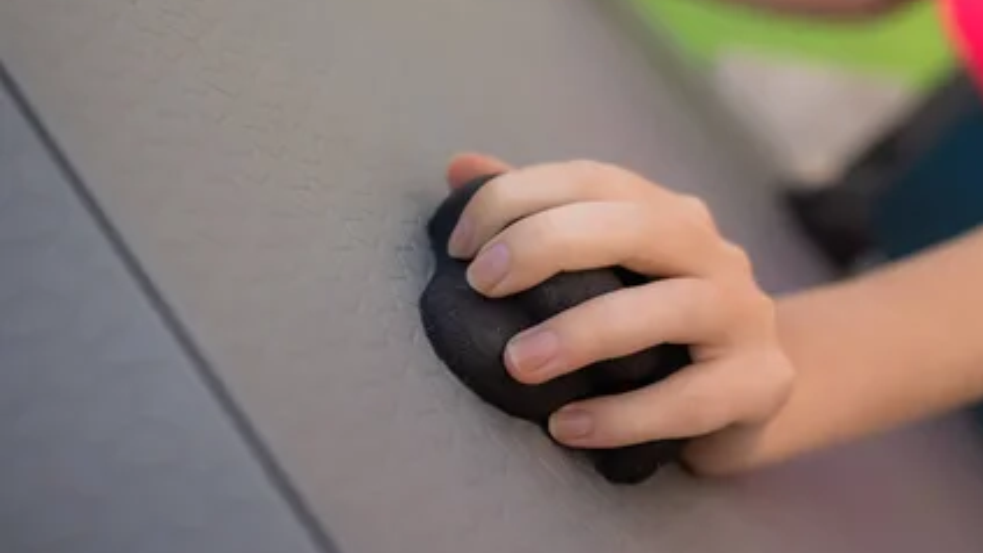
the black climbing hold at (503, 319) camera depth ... 62 centimeters
